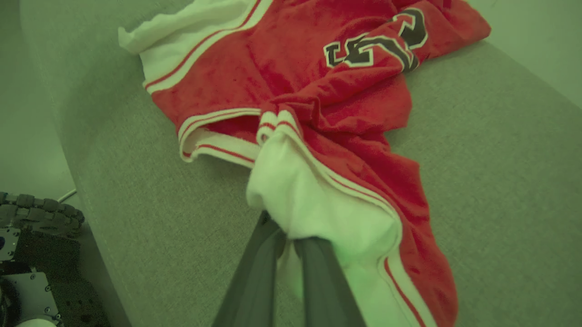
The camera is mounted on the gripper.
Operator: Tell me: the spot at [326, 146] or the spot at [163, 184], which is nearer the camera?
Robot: spot at [326, 146]
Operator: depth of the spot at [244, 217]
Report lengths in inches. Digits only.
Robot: 6.5
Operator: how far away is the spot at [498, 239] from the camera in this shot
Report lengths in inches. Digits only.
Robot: 5.7
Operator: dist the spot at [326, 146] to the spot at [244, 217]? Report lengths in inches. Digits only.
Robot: 3.1
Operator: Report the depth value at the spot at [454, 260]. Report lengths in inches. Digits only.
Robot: 5.5
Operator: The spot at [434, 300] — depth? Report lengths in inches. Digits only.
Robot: 5.2
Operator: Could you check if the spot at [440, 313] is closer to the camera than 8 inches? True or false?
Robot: True
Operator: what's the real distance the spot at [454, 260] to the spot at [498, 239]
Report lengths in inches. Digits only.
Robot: 1.4
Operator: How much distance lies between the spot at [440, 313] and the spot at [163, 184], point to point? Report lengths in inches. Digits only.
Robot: 8.5
